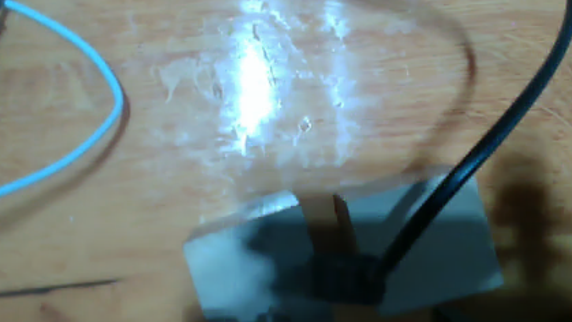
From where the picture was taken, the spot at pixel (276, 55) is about 11.3in away.
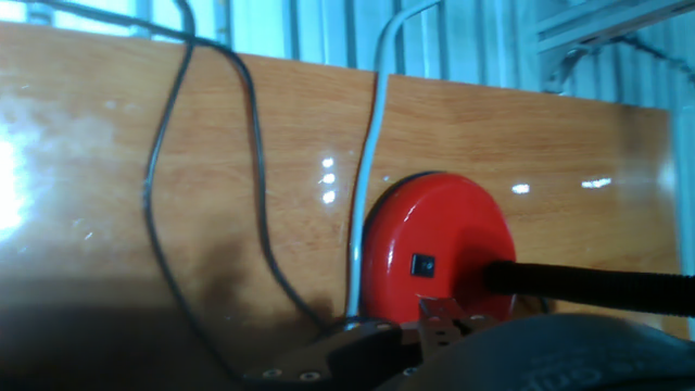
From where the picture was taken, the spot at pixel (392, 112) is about 13.8in away.
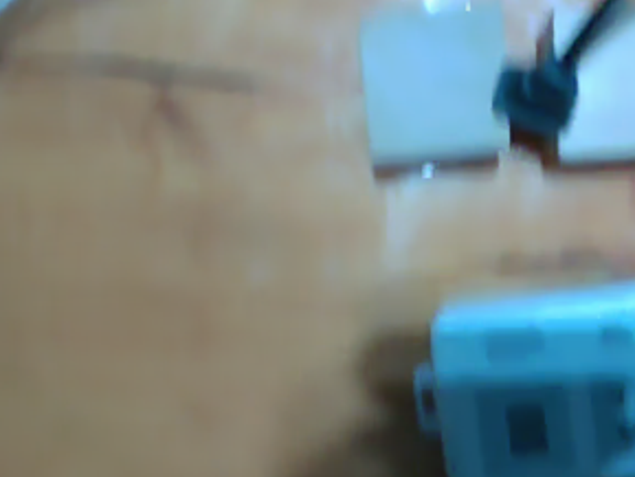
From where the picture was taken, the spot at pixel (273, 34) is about 15.4in away.
